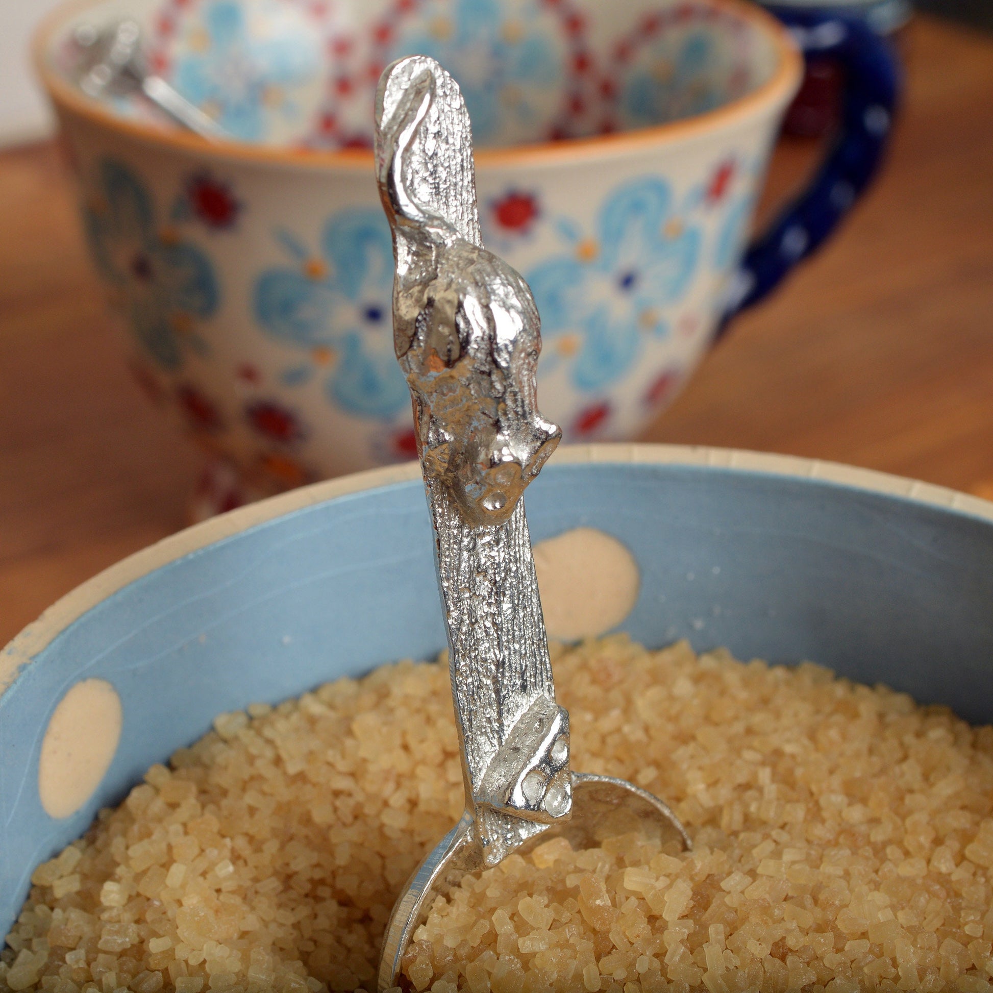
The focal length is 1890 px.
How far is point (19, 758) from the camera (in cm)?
19.3
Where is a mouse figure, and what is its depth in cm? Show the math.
Location: (456, 302)
Edge pixels: (404, 59), (503, 520)
Size in pixels = √((503 − 404)² + (520 − 59)²) = 472 px
Physical size ≈ 4.3 cm
Depth = focal length × physical size / size in pixels = 1890 × 4.3 / 472 = 17.2 cm
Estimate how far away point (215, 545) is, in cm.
20.8
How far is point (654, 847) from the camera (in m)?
0.204
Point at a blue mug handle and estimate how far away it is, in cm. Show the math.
Location: (839, 161)
Edge pixels: (723, 333), (869, 27)
Size in pixels = √((869 − 723)² + (333 − 27)²) = 339 px
Physical size ≈ 5.2 cm
Depth = focal length × physical size / size in pixels = 1890 × 5.2 / 339 = 29.0 cm
